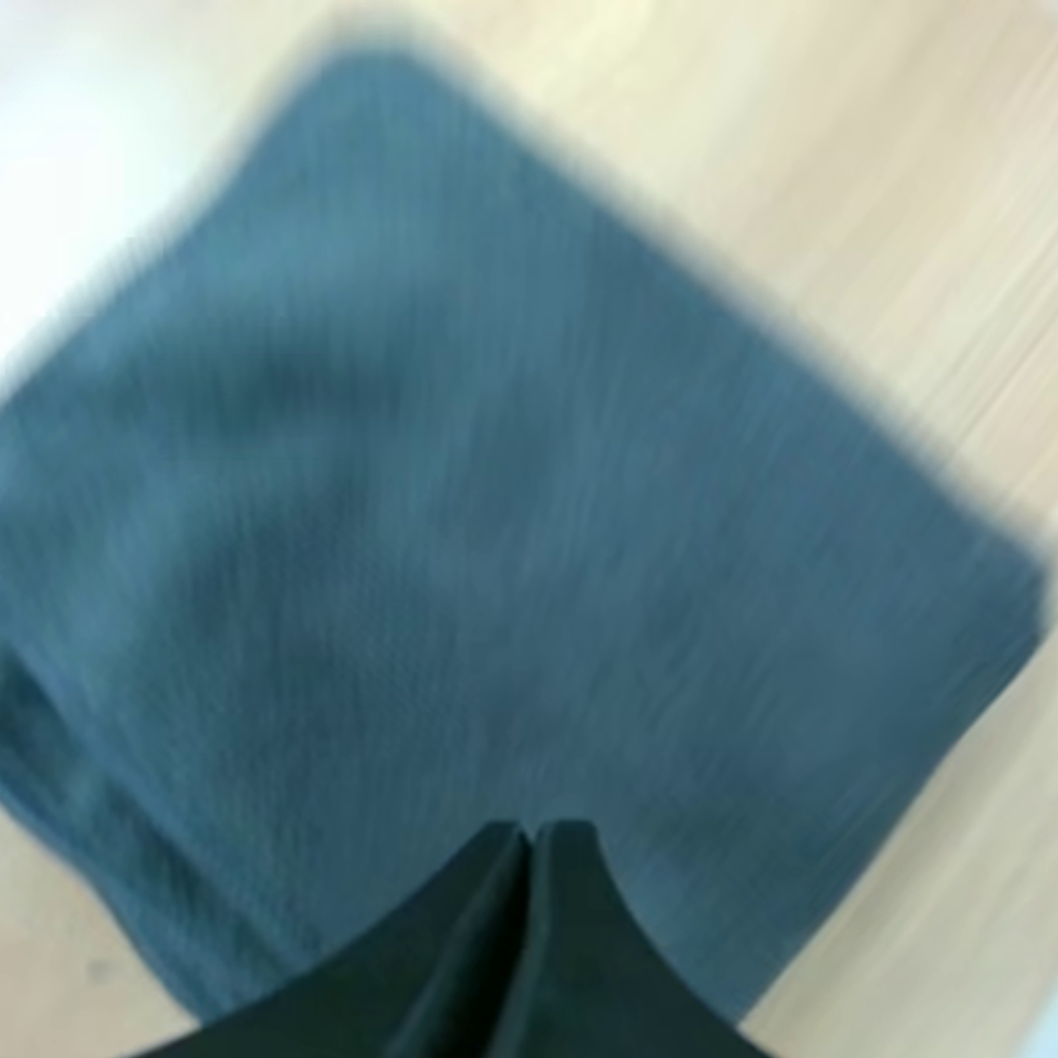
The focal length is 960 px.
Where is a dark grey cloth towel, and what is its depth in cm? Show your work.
Location: (416, 520)
Edge pixels: (79, 329), (799, 943)
Size in pixels = sqrt((799 - 79)^2 + (943 - 329)^2) = 946 px
True size: about 17.8 cm
Depth = focal length * true size / size in pixels = 960 * 17.8 / 946 = 18.1 cm
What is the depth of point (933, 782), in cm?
20.3
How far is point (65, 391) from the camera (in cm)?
18.4
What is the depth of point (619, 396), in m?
0.19
